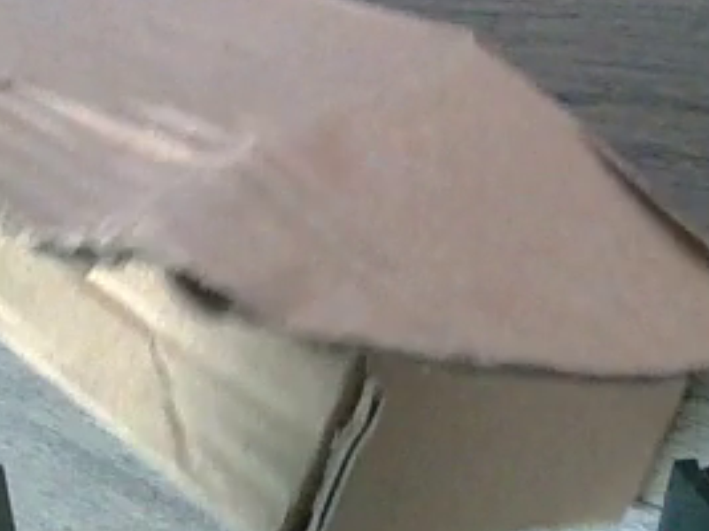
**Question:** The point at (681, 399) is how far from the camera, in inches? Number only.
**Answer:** 7.2

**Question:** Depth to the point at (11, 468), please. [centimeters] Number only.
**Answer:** 29.0

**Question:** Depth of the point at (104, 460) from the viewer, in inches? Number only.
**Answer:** 10.6

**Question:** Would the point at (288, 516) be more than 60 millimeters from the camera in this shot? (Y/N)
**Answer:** Y

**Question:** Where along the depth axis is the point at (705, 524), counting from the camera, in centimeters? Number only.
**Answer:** 9.3

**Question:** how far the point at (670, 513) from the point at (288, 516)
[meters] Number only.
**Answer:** 0.036

